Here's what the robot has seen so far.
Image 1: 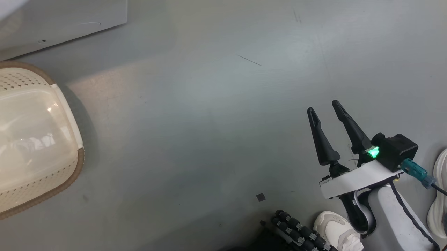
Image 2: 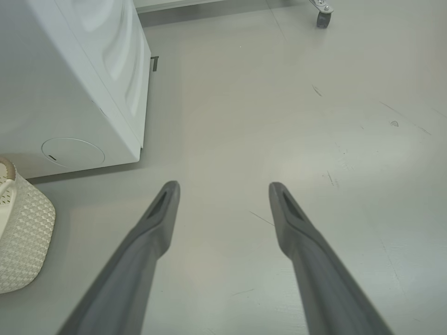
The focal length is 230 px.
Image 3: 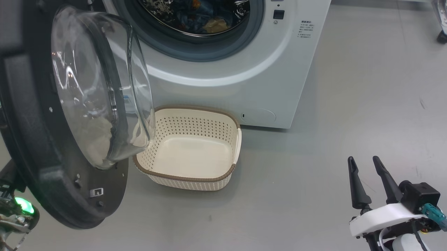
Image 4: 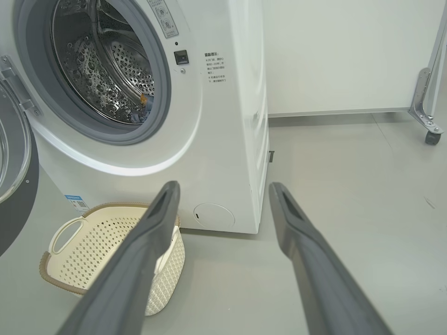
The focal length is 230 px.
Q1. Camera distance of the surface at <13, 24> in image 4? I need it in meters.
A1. Approximately 0.371 m.

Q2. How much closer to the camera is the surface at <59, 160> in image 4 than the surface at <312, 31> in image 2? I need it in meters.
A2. 0.198 m.

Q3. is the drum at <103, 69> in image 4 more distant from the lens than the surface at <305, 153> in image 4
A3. Nope.

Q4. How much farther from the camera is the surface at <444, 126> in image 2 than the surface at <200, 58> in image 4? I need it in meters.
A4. 0.166 m.

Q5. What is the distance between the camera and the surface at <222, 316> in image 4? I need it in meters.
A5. Approximately 0.460 m.

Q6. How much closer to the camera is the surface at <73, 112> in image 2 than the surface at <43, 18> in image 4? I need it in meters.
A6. 0.058 m.

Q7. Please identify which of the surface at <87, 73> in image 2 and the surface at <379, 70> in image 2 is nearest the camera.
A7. The surface at <87, 73> in image 2.

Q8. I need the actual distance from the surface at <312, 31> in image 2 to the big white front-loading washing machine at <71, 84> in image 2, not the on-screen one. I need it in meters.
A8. Approximately 0.740 m.

